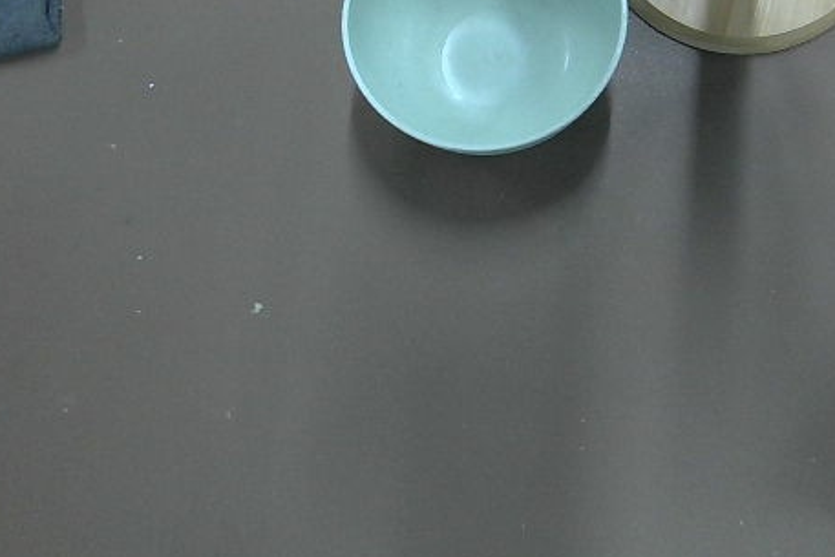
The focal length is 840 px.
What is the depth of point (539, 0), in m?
0.43
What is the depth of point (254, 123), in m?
0.45
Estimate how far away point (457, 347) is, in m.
0.41
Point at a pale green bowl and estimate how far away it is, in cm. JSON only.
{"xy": [488, 8], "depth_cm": 44.0}
